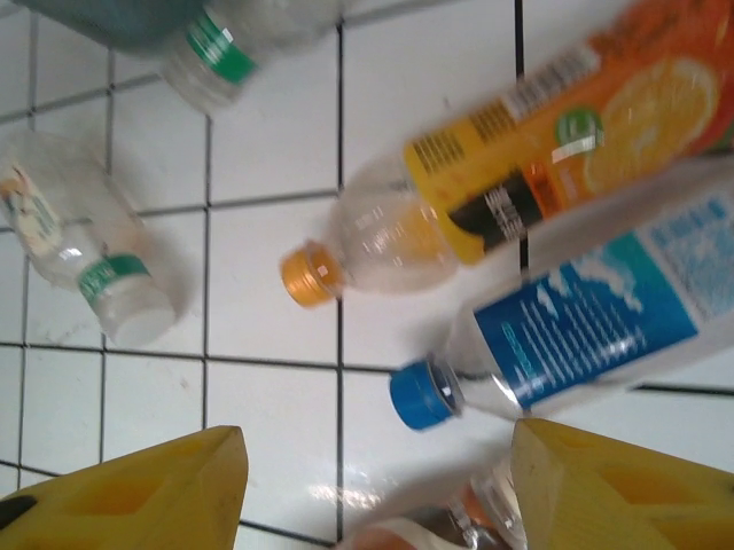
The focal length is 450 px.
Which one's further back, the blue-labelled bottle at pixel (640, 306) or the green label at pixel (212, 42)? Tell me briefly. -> Probably the green label.
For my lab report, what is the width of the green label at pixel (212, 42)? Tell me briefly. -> About 2.0 centimeters.
